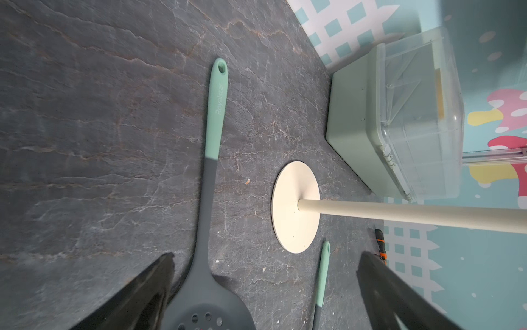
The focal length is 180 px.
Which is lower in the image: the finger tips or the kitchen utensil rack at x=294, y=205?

The finger tips.

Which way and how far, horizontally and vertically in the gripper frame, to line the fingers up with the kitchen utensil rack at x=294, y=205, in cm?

Right: 4.7 cm, then down: 11.0 cm.

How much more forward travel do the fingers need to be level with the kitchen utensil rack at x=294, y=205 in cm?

17.6 cm.

